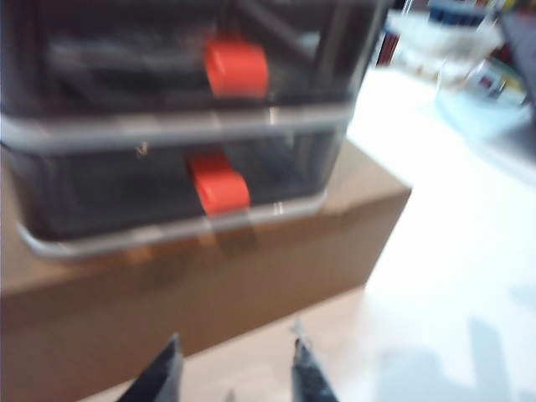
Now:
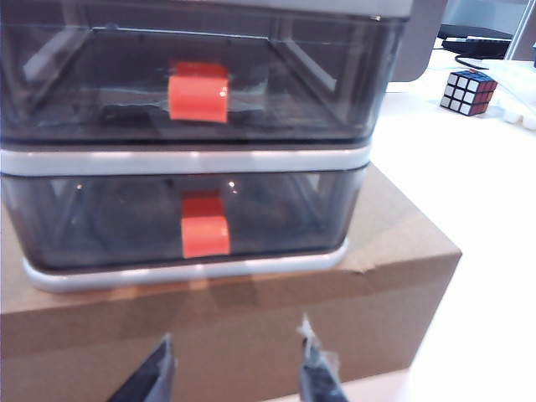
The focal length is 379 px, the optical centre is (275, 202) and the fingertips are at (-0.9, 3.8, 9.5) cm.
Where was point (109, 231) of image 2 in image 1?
[121, 195]
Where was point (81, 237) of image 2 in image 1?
[95, 204]
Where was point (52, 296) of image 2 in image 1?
[66, 266]
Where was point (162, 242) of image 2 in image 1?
[175, 202]
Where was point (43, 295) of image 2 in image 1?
[55, 266]
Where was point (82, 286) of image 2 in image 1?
[96, 253]
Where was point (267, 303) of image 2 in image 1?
[265, 249]
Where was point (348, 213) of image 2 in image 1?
[332, 163]
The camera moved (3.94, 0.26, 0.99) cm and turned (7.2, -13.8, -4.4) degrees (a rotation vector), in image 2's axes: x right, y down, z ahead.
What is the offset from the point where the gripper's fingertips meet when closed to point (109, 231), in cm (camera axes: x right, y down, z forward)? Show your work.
In image 1: (121, 195)
Lens distortion: small
With the camera's turn undone = (121, 195) rotated by (-7.2, 13.8, 4.4) degrees = (218, 234)
Disparity in x = 218 − 109 = 109 px
Pixels from centre = 218 − 275 = -57 px
Depth = (focal length × move right − pixels from centre × move ahead) ÷ disparity = (379 × 3.94 − (-57) × 0.99) ÷ 109 = (1493.26 − (-56.43)) ÷ 109 = 1549.69 ÷ 109 = 14.2 cm
Right of the camera = (x − centre x) × depth ÷ focal length = (109 − 275) × 14.2 ÷ 379 = -6.2 cm
Down from the camera = (y − centre y) × depth ÷ focal length = (231 − 202) × 14.2 ÷ 379 = 1.1 cm
From the fingertips = (right, down, depth) − fingertips = (-6.2, 1.1, 14.2) − (-0.9, 3.8, 9.5) = (-5.3, -2.7, 4.7) cm
Between the fingers? no
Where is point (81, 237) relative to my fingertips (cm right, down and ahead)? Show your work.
In image 1: (95, 204)
Lens distortion: small
With the camera's turn undone = (95, 204) rotated by (-7.2, 13.8, 4.4) degrees = (195, 241)
Disparity in x = 195 − 81 = 114 px
Pixels from centre = 195 − 275 = -80 px
Depth = (focal length × move right − pixels from centre × move ahead) ÷ disparity = (379 × 3.94 − (-80) × 0.99) ÷ 114 = (1493.26 − (-79.2)) ÷ 114 = 1572.46 ÷ 114 = 13.8 cm
Right of the camera = (x − centre x) × depth ÷ focal length = (81 − 275) × 13.8 ÷ 379 = -7.1 cm
Down from the camera = (y − centre y) × depth ÷ focal length = (237 − 202) × 13.8 ÷ 379 = 1.3 cm
From the fingertips = (right, down, depth) − fingertips = (-7.1, 1.3, 13.8) − (-0.9, 3.8, 9.5) = (-6.2, -2.5, 4.3) cm
Between the fingers? no
